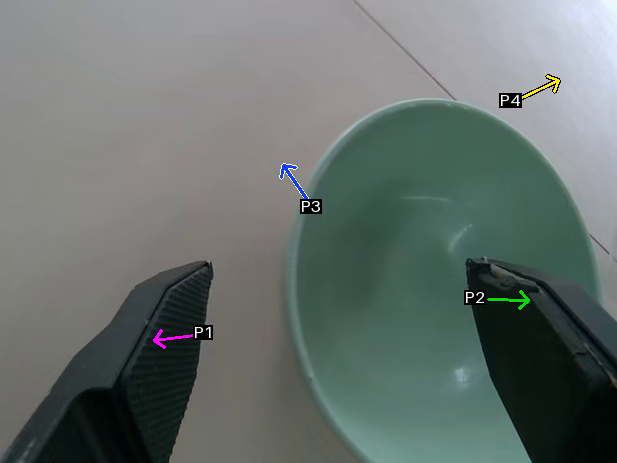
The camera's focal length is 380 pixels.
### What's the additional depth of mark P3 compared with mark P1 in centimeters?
11.3 centimetres.

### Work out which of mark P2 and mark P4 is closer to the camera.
Mark P2.

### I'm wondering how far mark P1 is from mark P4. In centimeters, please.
33.4 centimetres.

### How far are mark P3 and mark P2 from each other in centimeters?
12.7 centimetres.

